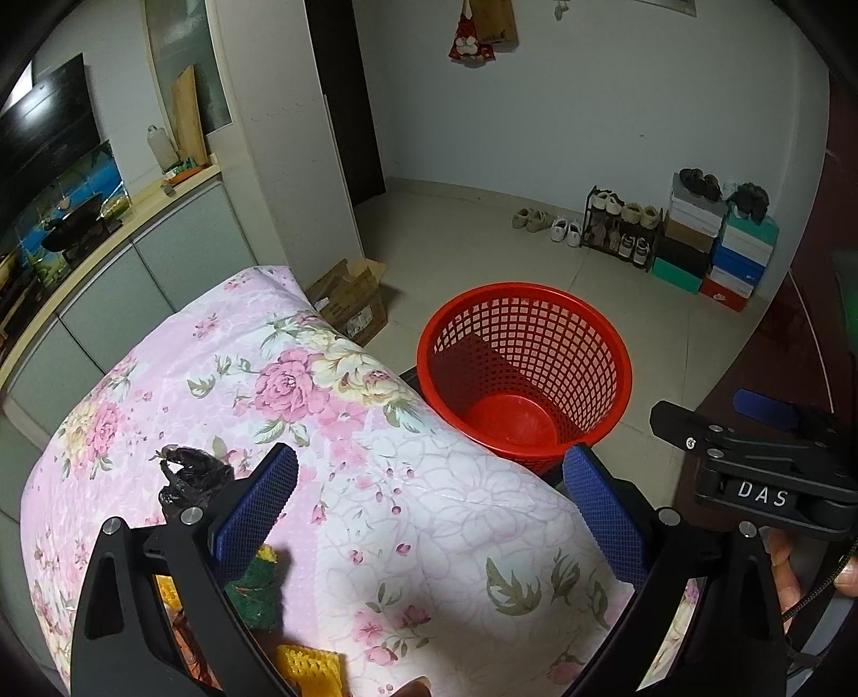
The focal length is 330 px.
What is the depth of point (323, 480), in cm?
22.0
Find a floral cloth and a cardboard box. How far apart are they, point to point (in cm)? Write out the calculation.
Floral cloth: pixel (436, 560), depth ≈ 17.6 cm
Cardboard box: pixel (347, 296), depth ≈ 108.6 cm
Difference across the image ≈ 43.1 cm
Depth difference = 108.6 − 17.6 = 91.0 cm
Distance = √(difference across the image² + depth difference²) = √(43.1² + 91.0²) = 100.7 cm
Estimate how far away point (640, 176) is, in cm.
126.2
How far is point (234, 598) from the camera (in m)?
0.14
